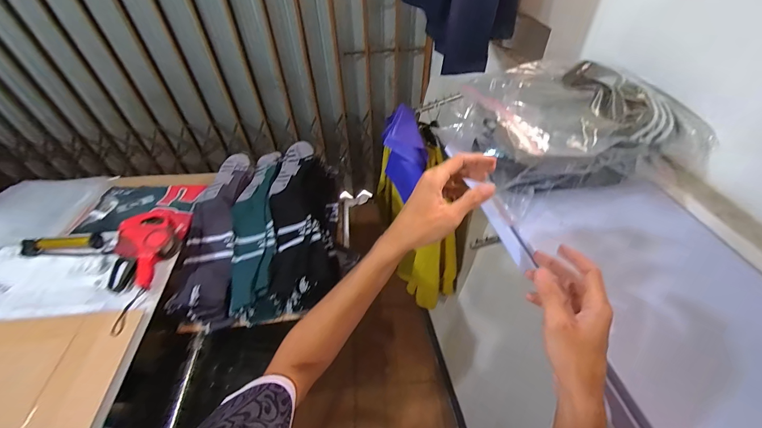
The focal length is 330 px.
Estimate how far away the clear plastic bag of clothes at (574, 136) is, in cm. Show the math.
Opposite edges: (442, 142), (694, 112)
Actual size ≈ 46.7 cm
Size in pixels = √((694 - 442)² + (142 - 112)²) = 254 px
Distance = focal length × actual size / size in pixels = 330 × 46.7 / 254 = 60.7 cm
